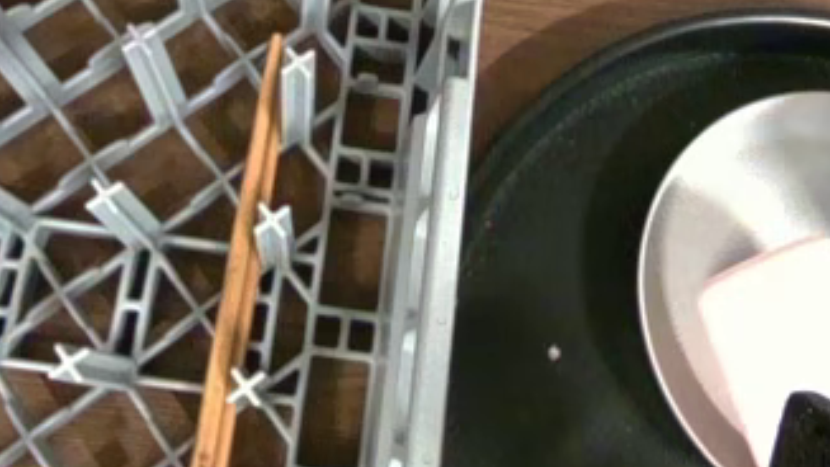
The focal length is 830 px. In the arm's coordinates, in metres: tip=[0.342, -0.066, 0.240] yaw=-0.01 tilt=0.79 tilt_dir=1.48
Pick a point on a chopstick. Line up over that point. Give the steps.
Chopstick: at (217, 417)
Where the gripper would land: (320, 434)
Error right in the picture ~ -0.039 m
Error up in the picture ~ 0.006 m
Picture right, in the arm's axes = (cos(yaw), sin(yaw)) = (cos(-0.01), sin(-0.01)) = (1.000, -0.010)
Picture up, in the arm's axes = (-sin(yaw), cos(yaw)) = (0.010, 1.000)
Move = error right * picture right + error up * picture up = -0.039 * (1.000, -0.010) + 0.006 * (0.010, 1.000) = (-0.039, 0.006) m
Target = tip + move = (0.342, -0.066) + (-0.039, 0.006) = (0.303, -0.060) m
Length of the move = sqrt((-0.039)**2 + 0.006**2) = 0.039 m
Lined up before the move (within 0.02 m)? 0.039 >= 0.02, so no
